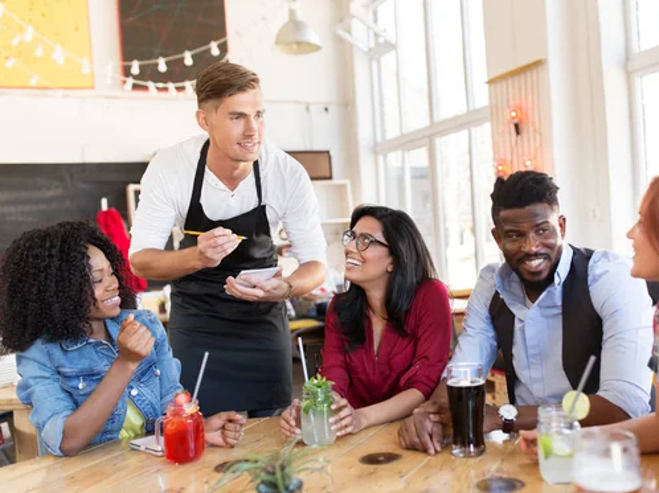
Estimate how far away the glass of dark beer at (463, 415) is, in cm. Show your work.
Edge pixels: (465, 362), (465, 457)
Real span ≈ 21.3 cm
Span in the image = 457 - 362 = 95 px
Focal length ≈ 720 px
Distance = focal length × real span / span in the image = 720 × 21.3 / 95 = 161.4 cm
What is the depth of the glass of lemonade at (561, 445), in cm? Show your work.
Edge pixels: (558, 406), (558, 484)
Real span ≈ 15.1 cm
Span in the image = 484 - 406 = 78 px
Distance = focal length × real span / span in the image = 720 × 15.1 / 78 = 139.4 cm
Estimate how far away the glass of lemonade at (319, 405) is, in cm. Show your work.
Edge pixels: (317, 373), (319, 445)
Real span ≈ 17.8 cm
Span in the image = √((319 - 317)² + (445 - 373)²) = 72 px
Distance = focal length × real span / span in the image = 720 × 17.8 / 72 = 178.0 cm
